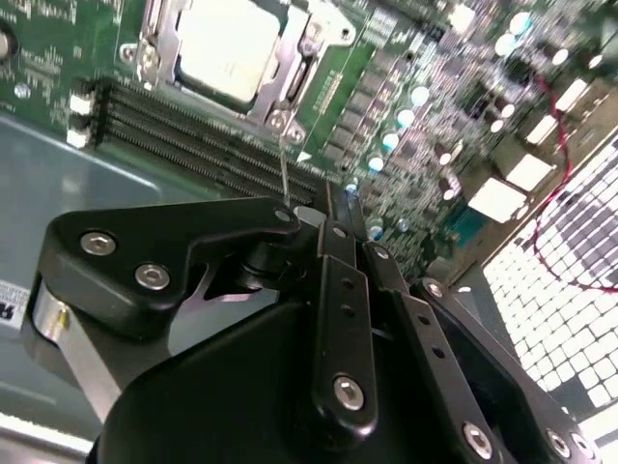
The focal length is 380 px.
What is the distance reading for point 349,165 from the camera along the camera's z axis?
0.217 meters

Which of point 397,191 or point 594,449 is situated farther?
point 397,191

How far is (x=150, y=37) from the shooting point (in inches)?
7.21

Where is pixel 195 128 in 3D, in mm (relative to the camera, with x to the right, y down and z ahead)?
(-62, -56, 211)

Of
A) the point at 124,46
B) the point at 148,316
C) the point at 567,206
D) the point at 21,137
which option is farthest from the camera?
the point at 21,137

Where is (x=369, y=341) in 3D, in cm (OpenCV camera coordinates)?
(1.3, 2.3, 7.8)

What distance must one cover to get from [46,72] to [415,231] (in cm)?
22.7

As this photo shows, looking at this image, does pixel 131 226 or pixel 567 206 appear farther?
pixel 567 206

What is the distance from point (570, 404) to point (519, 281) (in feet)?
0.193

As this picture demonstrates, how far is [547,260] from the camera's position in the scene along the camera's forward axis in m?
0.164

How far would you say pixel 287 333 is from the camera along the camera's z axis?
8.2cm

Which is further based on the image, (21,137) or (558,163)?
(21,137)

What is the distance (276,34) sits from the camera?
6.90 inches

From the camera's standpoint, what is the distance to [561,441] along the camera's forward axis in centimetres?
8.1

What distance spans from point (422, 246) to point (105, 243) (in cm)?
20.2

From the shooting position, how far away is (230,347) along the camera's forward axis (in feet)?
0.235

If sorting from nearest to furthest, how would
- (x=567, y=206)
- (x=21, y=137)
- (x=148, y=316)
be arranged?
(x=148, y=316)
(x=567, y=206)
(x=21, y=137)

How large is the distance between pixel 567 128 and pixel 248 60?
0.154 metres

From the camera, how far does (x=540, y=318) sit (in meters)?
0.155

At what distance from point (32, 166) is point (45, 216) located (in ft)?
0.125

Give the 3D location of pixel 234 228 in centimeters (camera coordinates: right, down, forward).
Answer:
(-1.9, 0.0, 9.9)

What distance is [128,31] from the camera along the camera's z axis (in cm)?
18.8

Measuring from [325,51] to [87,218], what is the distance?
0.479ft
